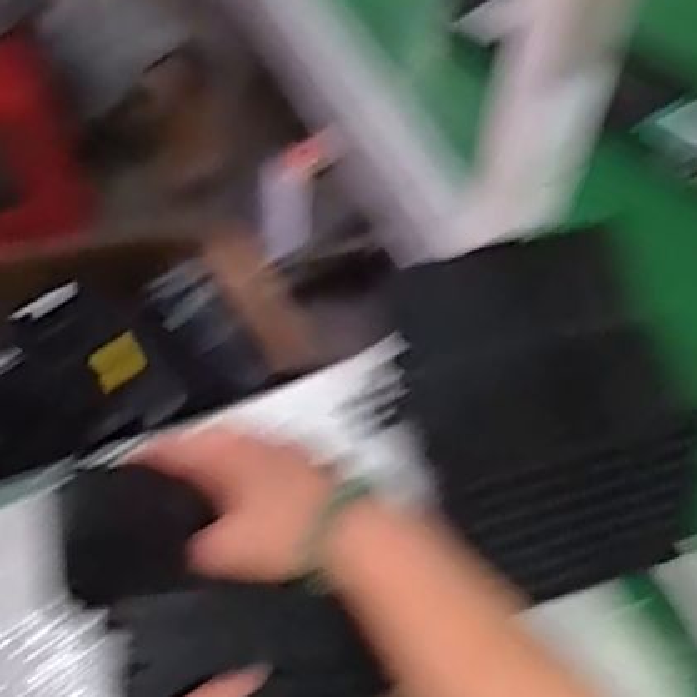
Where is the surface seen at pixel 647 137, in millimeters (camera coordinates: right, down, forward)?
(298, -210, 917)

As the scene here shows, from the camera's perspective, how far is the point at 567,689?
15.06 inches

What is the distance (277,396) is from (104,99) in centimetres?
131.1

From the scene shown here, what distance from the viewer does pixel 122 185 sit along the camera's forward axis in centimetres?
196.5

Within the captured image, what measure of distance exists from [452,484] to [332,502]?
0.185m

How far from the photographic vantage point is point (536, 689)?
0.390 m

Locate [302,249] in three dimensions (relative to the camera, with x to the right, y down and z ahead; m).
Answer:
(-0.086, -0.187, 1.752)

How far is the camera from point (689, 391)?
59.1 centimetres

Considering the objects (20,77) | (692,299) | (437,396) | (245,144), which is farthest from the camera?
(20,77)

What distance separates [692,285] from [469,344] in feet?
1.127

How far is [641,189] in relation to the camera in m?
0.860

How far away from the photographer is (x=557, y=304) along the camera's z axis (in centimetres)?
61.3

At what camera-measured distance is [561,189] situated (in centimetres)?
60.9

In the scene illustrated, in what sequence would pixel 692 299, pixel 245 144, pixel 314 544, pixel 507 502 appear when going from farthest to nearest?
pixel 245 144 → pixel 692 299 → pixel 507 502 → pixel 314 544

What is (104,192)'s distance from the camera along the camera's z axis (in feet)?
6.395

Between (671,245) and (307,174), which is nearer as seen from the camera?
(671,245)

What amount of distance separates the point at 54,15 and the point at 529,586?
63.18 inches

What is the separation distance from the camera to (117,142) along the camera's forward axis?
6.282 ft

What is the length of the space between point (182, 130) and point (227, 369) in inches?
40.26

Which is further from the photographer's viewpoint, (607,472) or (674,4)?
(674,4)

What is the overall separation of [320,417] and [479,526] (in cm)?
20.3

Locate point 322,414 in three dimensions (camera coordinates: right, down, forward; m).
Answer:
(-0.020, 0.052, 0.729)

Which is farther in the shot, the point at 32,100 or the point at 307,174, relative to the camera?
the point at 32,100
